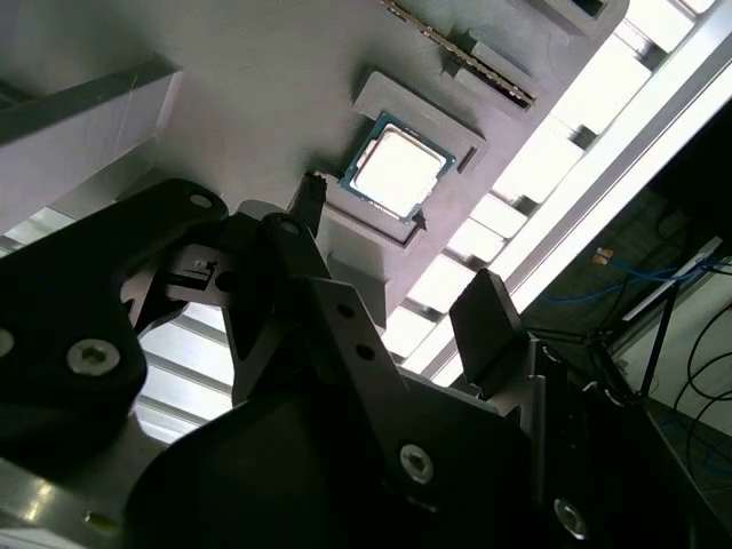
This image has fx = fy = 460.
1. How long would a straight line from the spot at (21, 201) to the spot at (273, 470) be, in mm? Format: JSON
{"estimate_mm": 104}
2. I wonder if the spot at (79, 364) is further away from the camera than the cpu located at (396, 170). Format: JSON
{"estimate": false}
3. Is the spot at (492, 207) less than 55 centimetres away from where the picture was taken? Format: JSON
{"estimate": true}
